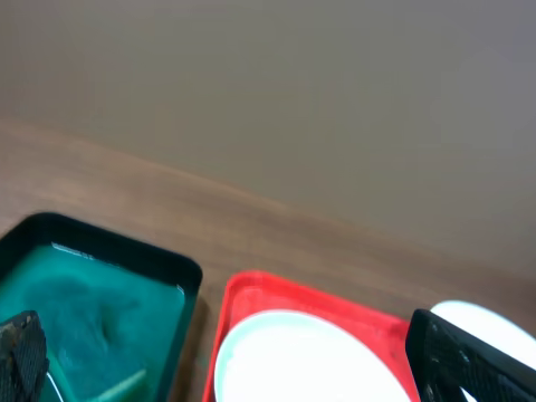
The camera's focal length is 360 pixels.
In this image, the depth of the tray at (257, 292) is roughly 0.43 m.
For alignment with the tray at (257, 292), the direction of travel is right.
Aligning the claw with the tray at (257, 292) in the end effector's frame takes 0.03 m right and 0.21 m down.
